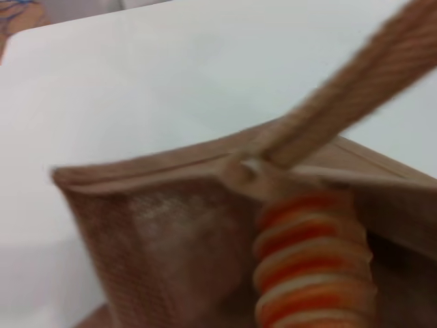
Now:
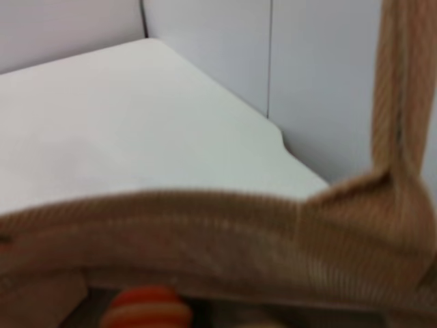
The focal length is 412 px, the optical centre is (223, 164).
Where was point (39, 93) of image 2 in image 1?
[248, 18]
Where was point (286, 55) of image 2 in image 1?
out of view
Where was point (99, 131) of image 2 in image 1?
[313, 64]
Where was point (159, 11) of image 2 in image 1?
out of view
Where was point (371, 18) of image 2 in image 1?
out of view
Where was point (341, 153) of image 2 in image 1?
out of view
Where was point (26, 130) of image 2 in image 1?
[238, 55]
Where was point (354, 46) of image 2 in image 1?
out of view
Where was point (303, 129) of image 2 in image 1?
out of view
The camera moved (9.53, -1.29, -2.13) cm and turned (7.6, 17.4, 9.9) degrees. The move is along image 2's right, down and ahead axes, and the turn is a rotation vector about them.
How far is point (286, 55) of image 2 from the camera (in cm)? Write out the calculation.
In image 1: out of view, so can't triangulate
Depth ≈ 44.8 cm
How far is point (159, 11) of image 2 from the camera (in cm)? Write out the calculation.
In image 1: out of view, so can't triangulate
Depth ≈ 70.7 cm
